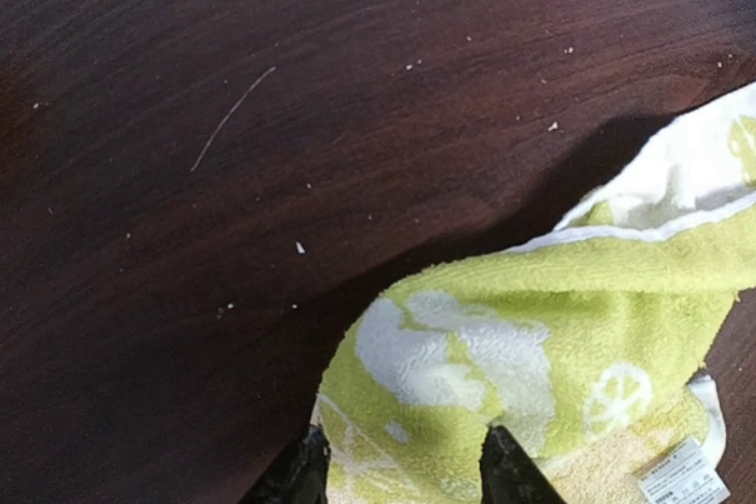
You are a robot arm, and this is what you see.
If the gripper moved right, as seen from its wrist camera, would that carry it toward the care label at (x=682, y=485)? Yes.
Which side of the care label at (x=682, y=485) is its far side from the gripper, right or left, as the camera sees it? Right.
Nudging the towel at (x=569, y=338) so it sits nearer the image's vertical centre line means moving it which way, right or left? Left.
